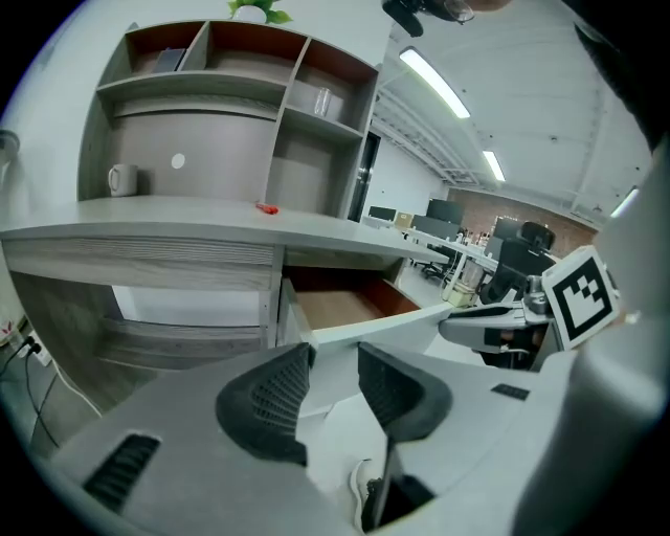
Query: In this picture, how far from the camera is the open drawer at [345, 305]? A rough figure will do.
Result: 25 centimetres or so.
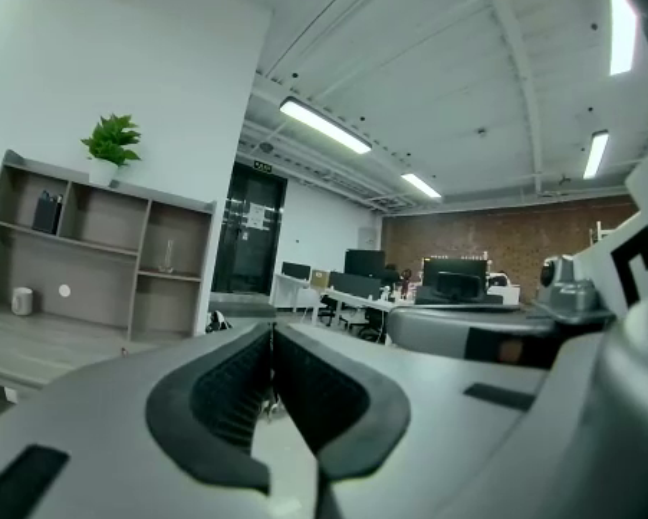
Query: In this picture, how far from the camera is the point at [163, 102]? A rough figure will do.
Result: 63 centimetres or so.
